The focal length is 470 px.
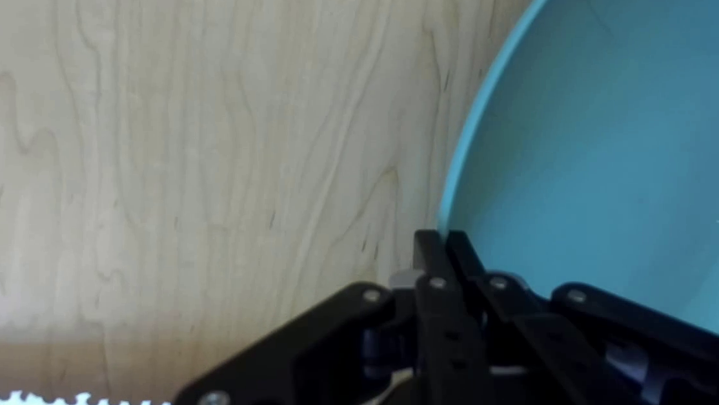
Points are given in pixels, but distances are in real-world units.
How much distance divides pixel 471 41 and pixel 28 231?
210 mm

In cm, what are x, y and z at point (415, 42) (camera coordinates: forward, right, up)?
(22.0, 2.6, 7.4)

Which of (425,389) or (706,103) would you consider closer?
(425,389)

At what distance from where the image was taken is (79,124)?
7.34 inches

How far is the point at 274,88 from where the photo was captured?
0.20 m

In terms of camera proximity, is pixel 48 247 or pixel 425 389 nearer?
pixel 425 389

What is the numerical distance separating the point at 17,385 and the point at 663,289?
0.30 m

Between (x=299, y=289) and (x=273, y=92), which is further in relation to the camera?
(x=299, y=289)

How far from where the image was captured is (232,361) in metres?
0.10

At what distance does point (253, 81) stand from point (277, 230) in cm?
6.7

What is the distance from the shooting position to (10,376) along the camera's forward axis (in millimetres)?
198

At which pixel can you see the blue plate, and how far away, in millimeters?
(614,157), 200 millimeters

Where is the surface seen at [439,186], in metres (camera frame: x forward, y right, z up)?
(0.240, 0.040, 0.008)

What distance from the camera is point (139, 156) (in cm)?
19.5

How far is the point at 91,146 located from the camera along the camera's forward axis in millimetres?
189

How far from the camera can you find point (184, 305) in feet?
0.70

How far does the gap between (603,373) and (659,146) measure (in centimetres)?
15.5

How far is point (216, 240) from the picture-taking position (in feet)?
0.69
